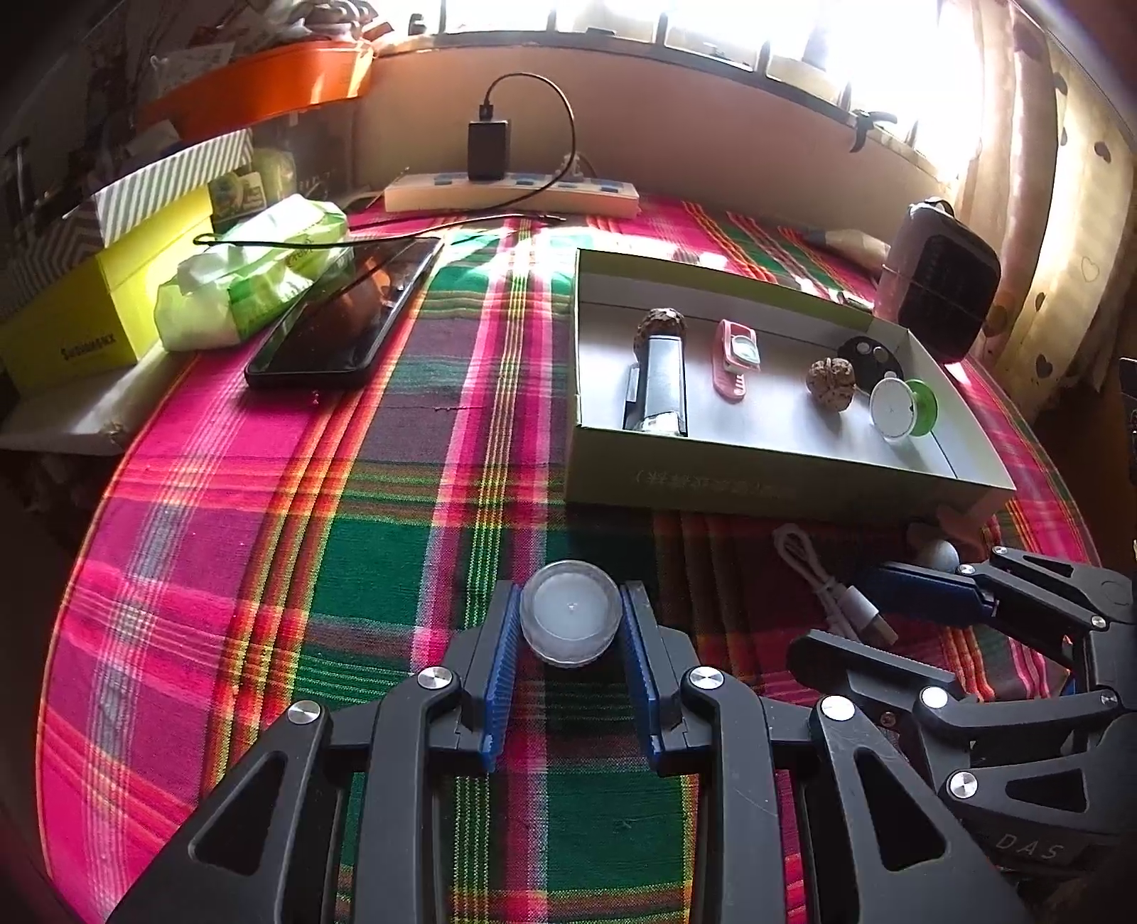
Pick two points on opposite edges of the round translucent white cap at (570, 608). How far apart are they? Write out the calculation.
True size ≈ 2.9 cm
Opposite edges: (570, 560), (570, 667)
Size in the image = 667 − 560 = 107 px
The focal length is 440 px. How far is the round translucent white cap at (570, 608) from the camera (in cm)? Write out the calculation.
Depth = focal length × true size / size in the image = 440 × 2.9 / 107 = 11.9 cm
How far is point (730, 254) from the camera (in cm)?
34.7
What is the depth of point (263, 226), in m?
0.20
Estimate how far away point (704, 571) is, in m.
0.14
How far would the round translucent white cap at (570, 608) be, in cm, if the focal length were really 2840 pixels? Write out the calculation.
Depth = focal length × true size / size in the image = 2840 × 2.9 / 107 = 77.0 cm
